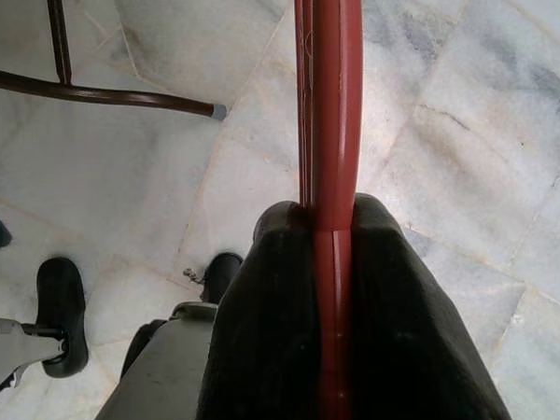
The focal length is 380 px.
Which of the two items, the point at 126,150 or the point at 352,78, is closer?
the point at 352,78

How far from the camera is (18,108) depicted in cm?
61.1

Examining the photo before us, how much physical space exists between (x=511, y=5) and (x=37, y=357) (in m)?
0.898

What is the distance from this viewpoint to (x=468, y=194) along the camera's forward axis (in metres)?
0.622

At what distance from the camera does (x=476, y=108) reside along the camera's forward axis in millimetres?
619

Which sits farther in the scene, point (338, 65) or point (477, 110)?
point (477, 110)

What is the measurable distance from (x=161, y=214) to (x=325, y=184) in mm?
580

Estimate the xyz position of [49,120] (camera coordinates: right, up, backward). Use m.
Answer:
(-0.378, 0.147, -0.612)

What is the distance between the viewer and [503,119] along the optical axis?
24.44 inches

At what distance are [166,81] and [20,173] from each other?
284 millimetres

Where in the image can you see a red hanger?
(337, 105)

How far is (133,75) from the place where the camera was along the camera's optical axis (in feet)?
2.020

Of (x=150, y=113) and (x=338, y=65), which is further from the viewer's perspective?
(x=150, y=113)

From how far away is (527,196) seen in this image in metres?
0.624

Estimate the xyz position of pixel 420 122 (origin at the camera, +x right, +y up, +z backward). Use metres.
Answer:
(0.233, 0.144, -0.618)

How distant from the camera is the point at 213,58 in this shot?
0.616 m

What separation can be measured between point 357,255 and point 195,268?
0.572 metres

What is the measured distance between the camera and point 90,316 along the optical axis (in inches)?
24.21

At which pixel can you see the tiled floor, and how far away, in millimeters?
[147,173], 614 millimeters
